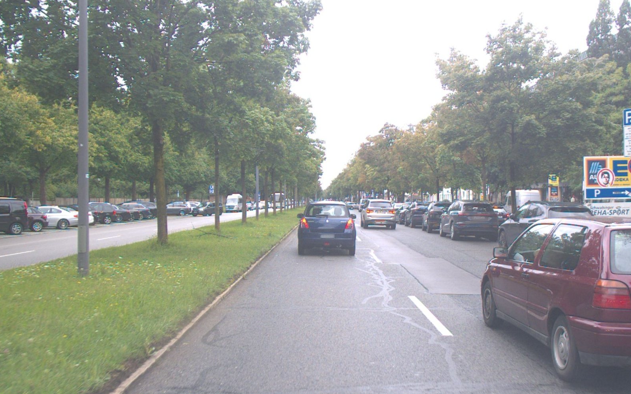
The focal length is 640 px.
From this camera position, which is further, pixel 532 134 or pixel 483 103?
pixel 483 103

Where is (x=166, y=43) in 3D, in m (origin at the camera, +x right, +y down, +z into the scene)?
(-3.85, -3.79, 16.83)

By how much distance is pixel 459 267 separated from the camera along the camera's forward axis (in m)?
15.4

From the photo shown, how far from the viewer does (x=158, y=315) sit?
7.39 m

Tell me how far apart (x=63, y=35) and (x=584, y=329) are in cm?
1434

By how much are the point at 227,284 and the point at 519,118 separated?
17.0 m

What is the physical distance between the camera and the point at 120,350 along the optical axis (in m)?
5.73

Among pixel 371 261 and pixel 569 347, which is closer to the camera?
pixel 569 347

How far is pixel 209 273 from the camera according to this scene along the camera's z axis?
1141 centimetres

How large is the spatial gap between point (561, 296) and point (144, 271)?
8097 mm

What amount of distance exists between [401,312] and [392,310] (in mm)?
124

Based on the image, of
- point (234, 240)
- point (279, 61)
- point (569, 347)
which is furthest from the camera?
point (234, 240)

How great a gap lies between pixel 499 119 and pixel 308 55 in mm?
9487

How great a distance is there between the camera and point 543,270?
6336mm

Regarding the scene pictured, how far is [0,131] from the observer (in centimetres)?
3317

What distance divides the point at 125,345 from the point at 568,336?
3964 millimetres

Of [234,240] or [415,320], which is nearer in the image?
[415,320]

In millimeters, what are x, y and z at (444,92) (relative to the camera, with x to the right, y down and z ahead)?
(5625, -4324, 27758)

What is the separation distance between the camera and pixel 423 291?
36.1 feet

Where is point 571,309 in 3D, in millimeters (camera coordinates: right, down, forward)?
(2207, 926, 5443)

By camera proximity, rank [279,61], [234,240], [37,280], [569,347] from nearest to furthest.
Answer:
[569,347] → [37,280] → [279,61] → [234,240]

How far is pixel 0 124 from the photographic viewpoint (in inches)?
1279

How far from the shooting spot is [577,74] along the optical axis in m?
26.6
